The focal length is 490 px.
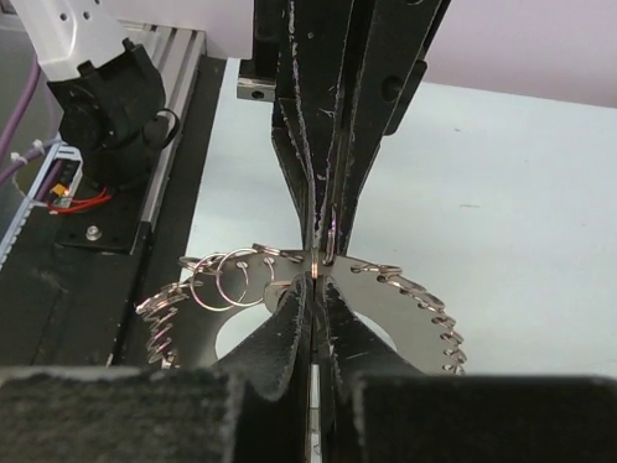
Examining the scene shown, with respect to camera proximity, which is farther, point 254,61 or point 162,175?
point 162,175

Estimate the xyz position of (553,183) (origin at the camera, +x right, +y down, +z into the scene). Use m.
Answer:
(0.319, -0.062, 0.621)

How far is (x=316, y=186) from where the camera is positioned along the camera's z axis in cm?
18.9

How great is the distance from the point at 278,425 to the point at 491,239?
0.541 meters

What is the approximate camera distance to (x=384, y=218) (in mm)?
544

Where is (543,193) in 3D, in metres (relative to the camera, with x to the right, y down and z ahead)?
(0.298, -0.048, 0.606)

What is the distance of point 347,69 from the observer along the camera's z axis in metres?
0.179

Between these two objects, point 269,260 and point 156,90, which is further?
point 156,90

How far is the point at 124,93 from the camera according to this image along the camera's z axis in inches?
16.90

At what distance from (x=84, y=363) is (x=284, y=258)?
272mm

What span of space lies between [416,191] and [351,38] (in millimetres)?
420

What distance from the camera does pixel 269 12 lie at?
0.645ft

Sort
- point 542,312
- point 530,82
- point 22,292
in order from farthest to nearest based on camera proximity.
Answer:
point 530,82 → point 542,312 → point 22,292

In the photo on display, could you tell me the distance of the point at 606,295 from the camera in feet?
1.704

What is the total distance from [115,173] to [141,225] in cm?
5.9

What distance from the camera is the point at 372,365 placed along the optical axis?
8.0cm

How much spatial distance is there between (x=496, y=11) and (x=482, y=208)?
1.045 feet

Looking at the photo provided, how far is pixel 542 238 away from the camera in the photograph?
559 mm

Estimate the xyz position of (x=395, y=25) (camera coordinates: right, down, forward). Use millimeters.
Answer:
(30, -70, 163)

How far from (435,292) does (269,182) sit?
0.218m

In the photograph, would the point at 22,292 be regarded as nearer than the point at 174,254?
Yes

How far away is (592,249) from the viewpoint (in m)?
0.559

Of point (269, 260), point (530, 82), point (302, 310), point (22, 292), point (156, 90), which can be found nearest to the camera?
point (302, 310)
